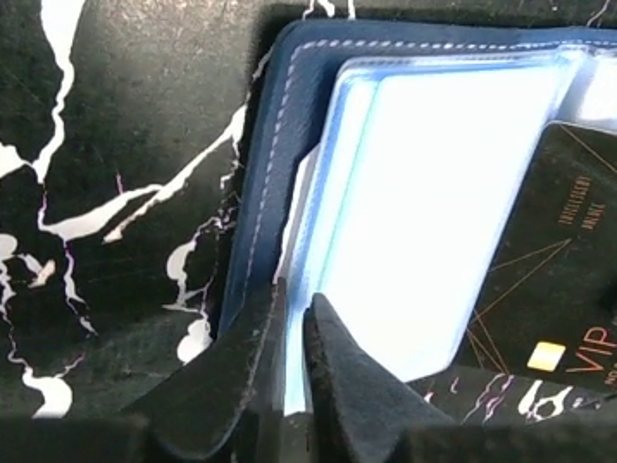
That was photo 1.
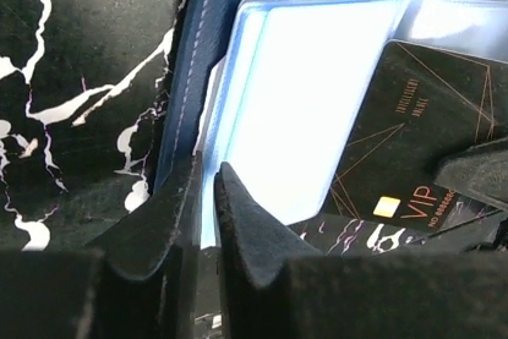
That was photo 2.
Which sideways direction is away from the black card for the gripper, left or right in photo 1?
Left.

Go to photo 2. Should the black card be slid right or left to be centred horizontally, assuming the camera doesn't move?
Left.

